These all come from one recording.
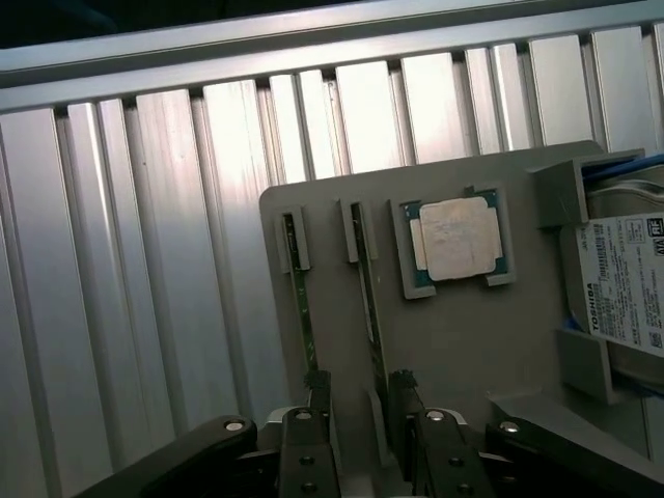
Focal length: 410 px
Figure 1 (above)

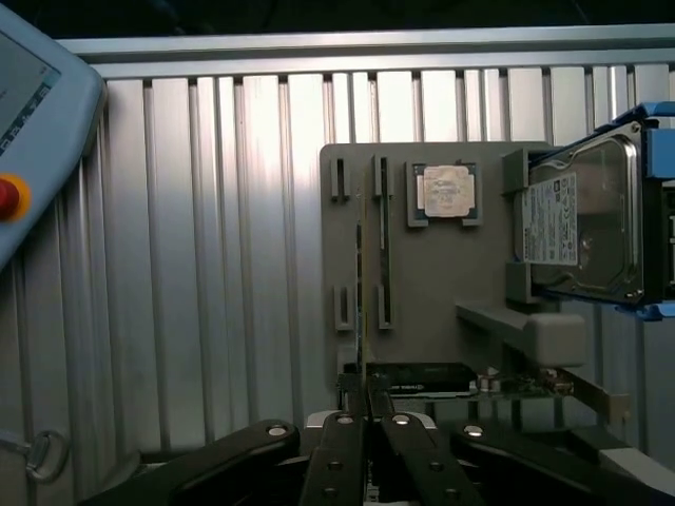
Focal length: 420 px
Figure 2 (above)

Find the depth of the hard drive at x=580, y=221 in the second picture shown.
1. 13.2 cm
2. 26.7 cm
2
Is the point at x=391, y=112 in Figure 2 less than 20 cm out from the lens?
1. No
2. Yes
1
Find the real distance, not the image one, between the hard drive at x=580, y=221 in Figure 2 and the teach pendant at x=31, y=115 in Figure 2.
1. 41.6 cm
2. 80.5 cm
1
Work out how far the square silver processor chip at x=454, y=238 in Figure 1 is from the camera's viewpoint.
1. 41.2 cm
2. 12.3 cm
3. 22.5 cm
3
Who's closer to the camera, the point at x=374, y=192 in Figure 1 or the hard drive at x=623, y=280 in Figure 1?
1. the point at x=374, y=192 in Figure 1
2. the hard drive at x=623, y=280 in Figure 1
2
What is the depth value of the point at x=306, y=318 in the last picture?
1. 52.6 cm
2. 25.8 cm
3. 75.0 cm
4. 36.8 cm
4
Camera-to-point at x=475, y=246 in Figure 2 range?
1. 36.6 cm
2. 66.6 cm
1
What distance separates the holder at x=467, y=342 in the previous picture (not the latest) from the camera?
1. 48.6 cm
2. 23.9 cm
2
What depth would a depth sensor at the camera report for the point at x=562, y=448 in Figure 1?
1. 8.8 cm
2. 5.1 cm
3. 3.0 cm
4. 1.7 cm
1
